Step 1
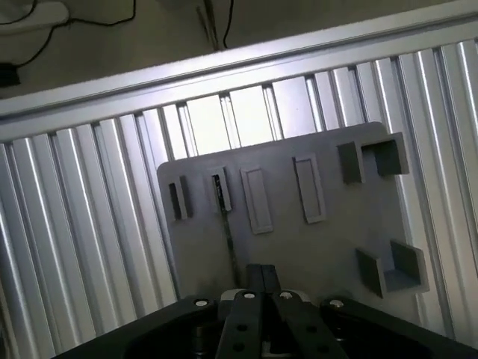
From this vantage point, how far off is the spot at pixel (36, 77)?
111.0 cm

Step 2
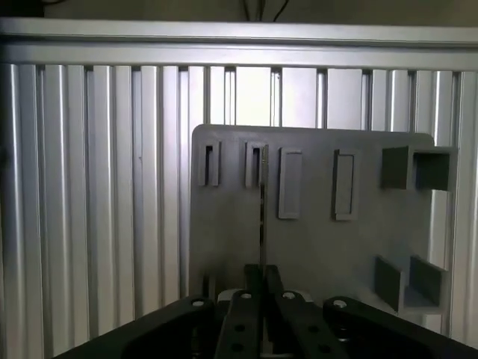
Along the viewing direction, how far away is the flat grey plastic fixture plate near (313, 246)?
25.0 cm

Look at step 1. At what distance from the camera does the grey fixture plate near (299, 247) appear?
26.0 cm

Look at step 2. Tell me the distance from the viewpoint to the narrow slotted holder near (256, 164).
24.2 cm

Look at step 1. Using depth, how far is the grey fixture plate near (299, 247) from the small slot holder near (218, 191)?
8.9 cm

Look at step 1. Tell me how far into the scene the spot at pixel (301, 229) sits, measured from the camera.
25.9 cm

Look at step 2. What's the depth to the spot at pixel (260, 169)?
23.8 cm

